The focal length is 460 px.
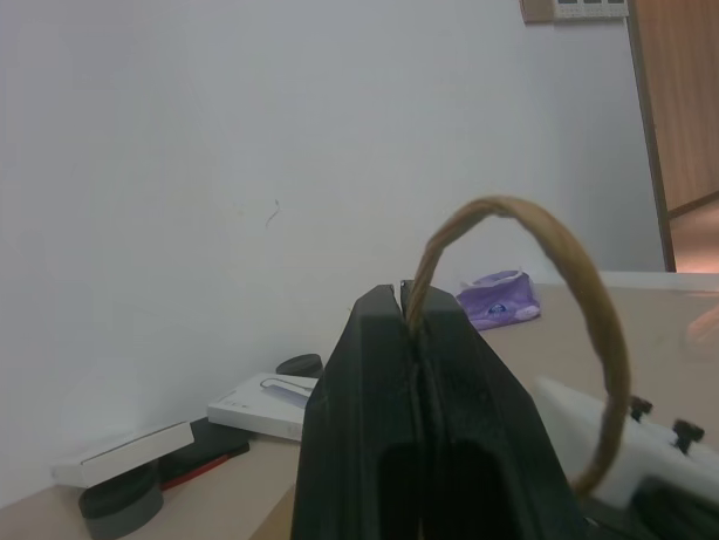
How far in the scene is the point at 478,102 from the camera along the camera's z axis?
0.838 metres

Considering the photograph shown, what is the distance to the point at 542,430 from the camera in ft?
0.201

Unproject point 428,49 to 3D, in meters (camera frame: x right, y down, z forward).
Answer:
(0.119, -0.384, 0.797)

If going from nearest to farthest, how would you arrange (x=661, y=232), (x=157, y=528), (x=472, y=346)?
(x=472, y=346)
(x=157, y=528)
(x=661, y=232)

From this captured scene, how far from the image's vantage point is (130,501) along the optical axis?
42.1 cm

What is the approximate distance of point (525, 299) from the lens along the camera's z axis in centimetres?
67.6

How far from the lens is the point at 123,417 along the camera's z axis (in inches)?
22.37

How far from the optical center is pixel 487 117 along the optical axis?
847 mm

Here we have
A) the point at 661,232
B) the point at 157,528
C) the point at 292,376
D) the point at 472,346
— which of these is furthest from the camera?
the point at 661,232

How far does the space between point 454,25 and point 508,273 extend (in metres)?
0.460

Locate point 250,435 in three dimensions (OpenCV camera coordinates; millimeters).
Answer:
(-125, 188, 518)

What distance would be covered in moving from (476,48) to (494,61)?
0.046m

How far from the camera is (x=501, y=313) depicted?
0.673m

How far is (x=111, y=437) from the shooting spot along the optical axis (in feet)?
1.845

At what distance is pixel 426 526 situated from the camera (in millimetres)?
65

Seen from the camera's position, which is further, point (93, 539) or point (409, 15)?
point (409, 15)

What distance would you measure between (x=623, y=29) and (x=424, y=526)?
1.267 metres

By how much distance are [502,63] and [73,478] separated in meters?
0.915

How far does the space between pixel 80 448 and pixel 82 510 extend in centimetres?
14.1

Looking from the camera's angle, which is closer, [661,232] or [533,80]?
[533,80]

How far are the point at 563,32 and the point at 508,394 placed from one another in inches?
42.58

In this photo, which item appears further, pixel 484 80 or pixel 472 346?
pixel 484 80

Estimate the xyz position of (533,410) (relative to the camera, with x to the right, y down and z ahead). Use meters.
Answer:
(0.024, 0.020, 0.063)
